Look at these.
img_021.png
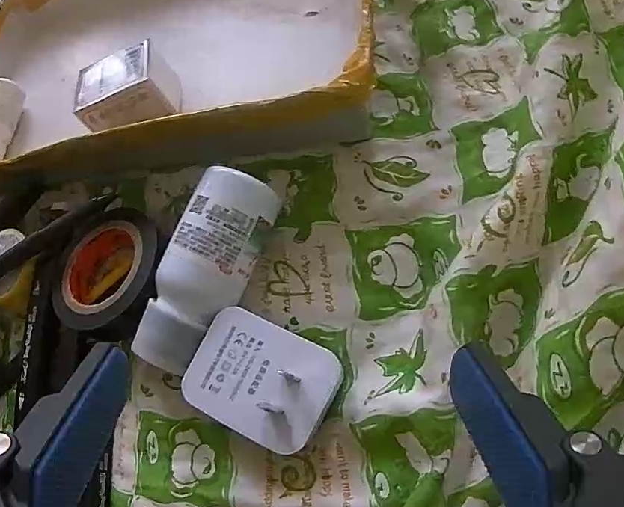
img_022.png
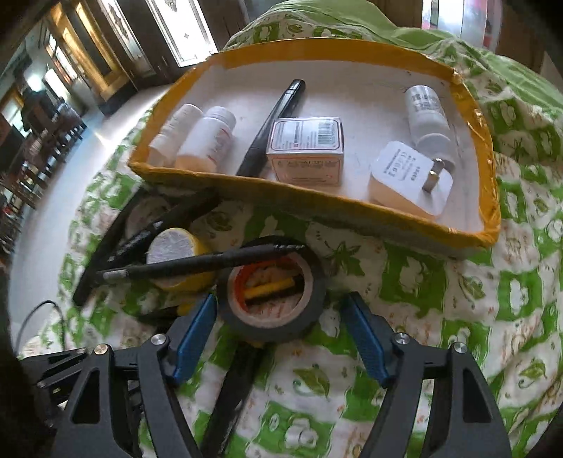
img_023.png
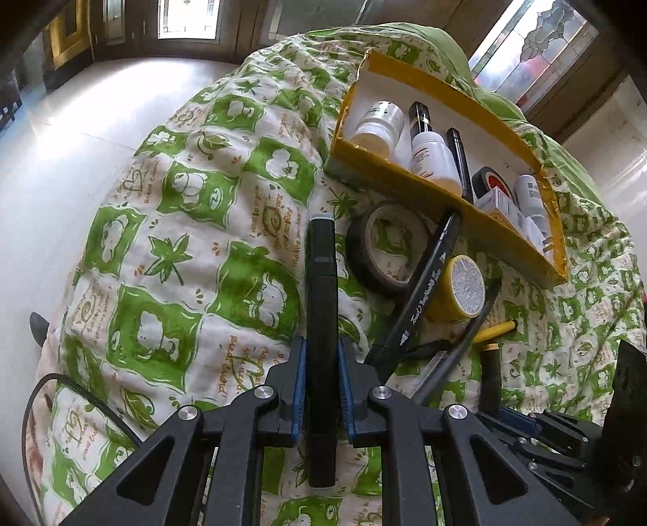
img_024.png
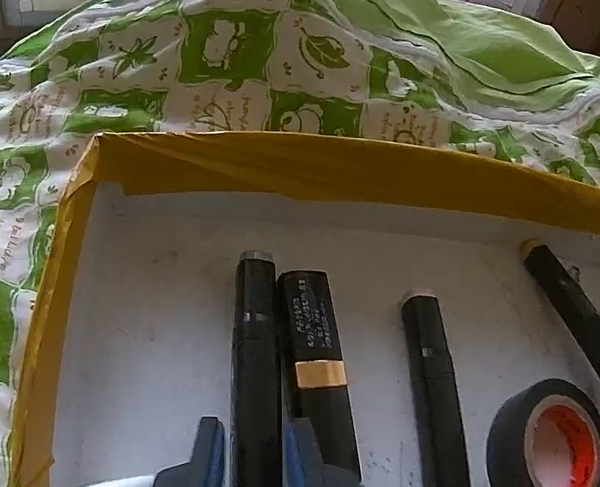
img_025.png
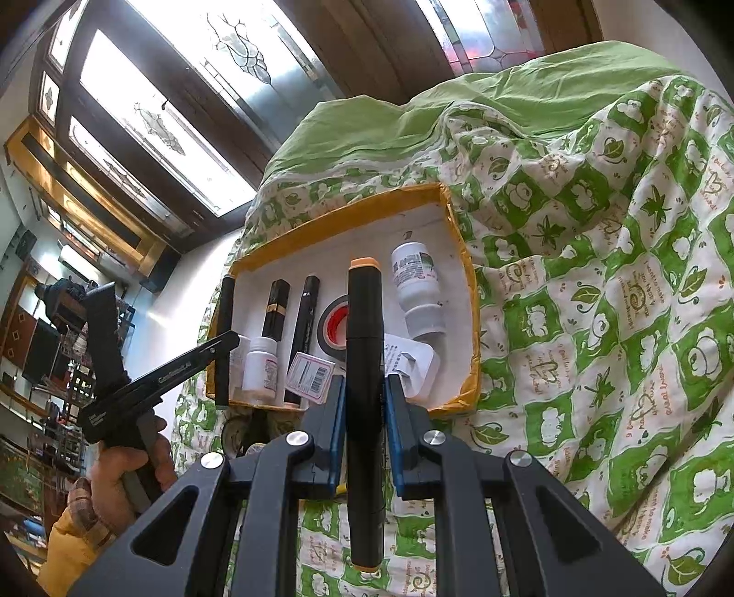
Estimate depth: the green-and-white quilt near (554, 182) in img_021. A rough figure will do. Looking through the camera, the green-and-white quilt near (554, 182) in img_021 is about 15 cm away.
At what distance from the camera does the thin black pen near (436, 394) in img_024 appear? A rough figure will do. The thin black pen near (436, 394) in img_024 appears at a camera distance of 15 cm.
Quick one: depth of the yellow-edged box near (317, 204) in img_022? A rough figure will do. The z-distance from the camera to the yellow-edged box near (317, 204) in img_022 is 11 cm.
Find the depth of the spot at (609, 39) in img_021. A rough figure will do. Seen from the camera, the spot at (609, 39) in img_021 lies at a depth of 15 cm.
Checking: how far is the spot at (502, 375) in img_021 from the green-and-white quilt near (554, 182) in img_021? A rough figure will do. The real-world distance between the spot at (502, 375) in img_021 and the green-and-white quilt near (554, 182) in img_021 is approximately 9 cm.
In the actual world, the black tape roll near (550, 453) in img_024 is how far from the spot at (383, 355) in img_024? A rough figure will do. The 3D distance between the black tape roll near (550, 453) in img_024 and the spot at (383, 355) in img_024 comes to 8 cm.
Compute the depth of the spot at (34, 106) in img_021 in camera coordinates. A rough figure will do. Measured from the camera, the spot at (34, 106) in img_021 is 27 cm away.
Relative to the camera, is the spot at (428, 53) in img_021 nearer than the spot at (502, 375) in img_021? No.
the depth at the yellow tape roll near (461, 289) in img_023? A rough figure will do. The range from the camera to the yellow tape roll near (461, 289) in img_023 is 13 cm.
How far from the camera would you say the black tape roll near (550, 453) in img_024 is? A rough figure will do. In camera coordinates, the black tape roll near (550, 453) in img_024 has a depth of 15 cm.
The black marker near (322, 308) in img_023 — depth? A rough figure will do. Judging by eye, the black marker near (322, 308) in img_023 is 11 cm from the camera.
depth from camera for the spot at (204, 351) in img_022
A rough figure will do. The spot at (204, 351) in img_022 appears at a camera distance of 12 cm.
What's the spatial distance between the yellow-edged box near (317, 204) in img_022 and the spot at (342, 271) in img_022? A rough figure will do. distance from the yellow-edged box near (317, 204) in img_022 to the spot at (342, 271) in img_022 is roughly 4 cm
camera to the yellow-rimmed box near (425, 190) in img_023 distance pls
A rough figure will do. The yellow-rimmed box near (425, 190) in img_023 is at a depth of 14 cm.
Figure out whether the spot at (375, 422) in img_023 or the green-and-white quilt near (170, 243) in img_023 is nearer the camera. Measured from the camera, the closer of the green-and-white quilt near (170, 243) in img_023 and the spot at (375, 422) in img_023 is the spot at (375, 422) in img_023.
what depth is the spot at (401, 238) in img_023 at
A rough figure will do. The image puts the spot at (401, 238) in img_023 at a depth of 16 cm.
